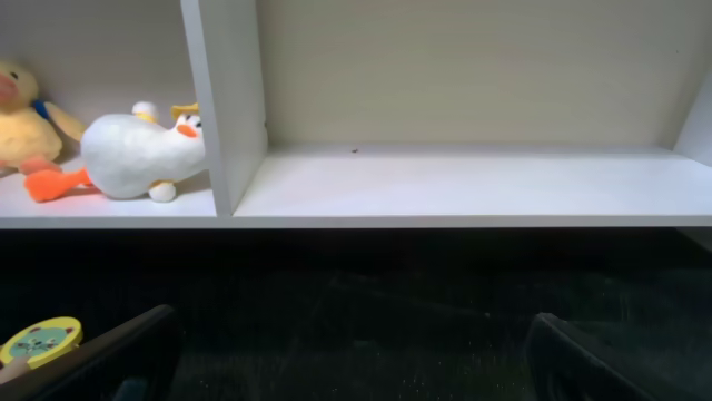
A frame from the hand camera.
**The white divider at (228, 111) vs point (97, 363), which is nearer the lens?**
Point (97, 363), it seems.

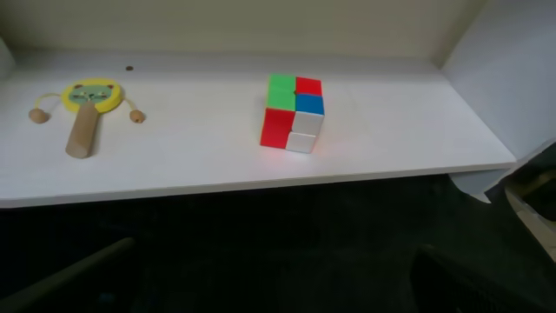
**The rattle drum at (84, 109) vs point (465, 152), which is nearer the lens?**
The rattle drum at (84, 109), it seems.

